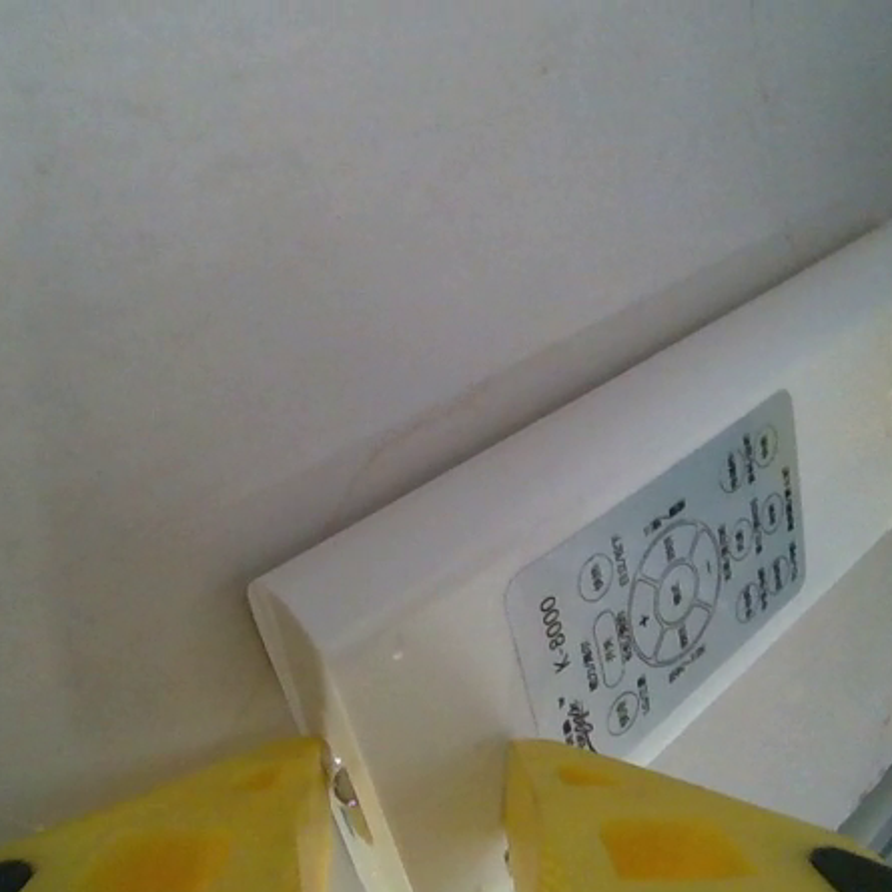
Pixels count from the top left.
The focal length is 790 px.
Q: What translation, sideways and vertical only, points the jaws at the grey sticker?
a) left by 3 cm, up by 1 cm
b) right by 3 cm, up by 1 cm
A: b)
